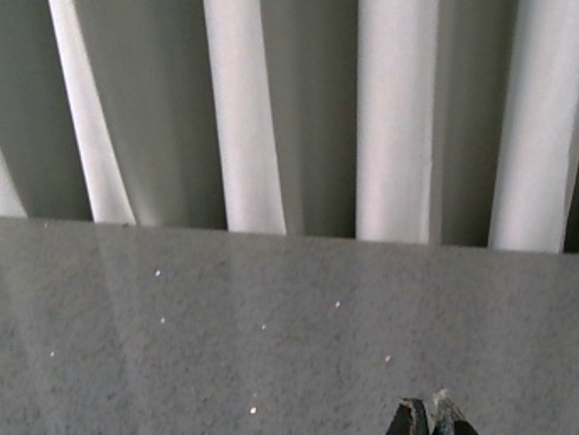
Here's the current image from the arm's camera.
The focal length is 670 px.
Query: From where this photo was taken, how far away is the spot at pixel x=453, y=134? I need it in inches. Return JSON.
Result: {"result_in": 23.8}
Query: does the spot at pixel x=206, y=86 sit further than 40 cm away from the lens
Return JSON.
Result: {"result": true}
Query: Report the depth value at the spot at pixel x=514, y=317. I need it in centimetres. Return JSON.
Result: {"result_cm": 53.1}
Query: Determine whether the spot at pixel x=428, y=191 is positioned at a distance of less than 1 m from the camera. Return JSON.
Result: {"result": true}
